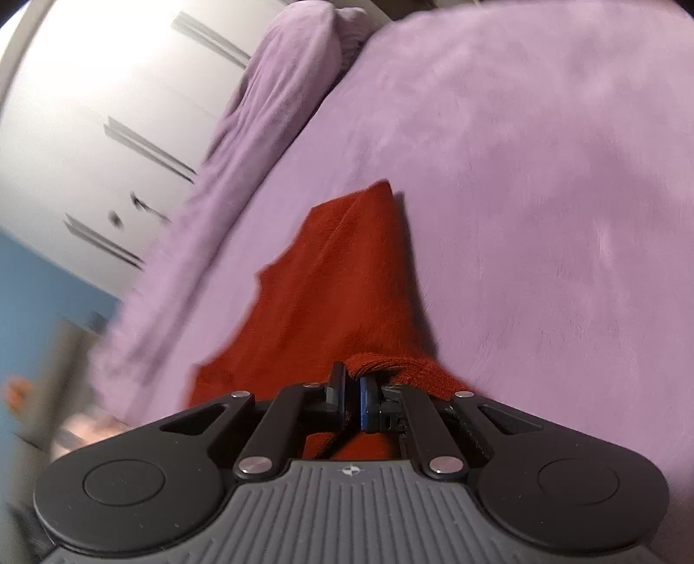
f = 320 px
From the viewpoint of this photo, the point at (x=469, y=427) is 2.8 in away.
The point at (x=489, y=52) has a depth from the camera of 8.4 in.
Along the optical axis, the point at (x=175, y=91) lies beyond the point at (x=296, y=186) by 41.3 in.
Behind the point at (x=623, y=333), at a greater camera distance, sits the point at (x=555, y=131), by 2.1 in.
